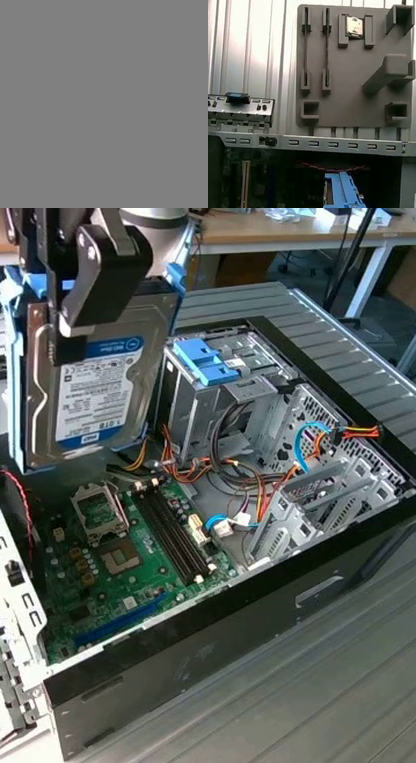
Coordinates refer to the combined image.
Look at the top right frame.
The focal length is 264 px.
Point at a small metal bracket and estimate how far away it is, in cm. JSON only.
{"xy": [236, 106], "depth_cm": 32.9}
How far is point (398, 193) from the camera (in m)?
0.32
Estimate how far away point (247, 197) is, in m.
0.42
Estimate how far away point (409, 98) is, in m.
0.48
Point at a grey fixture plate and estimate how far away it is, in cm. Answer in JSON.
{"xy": [351, 63], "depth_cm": 46.4}
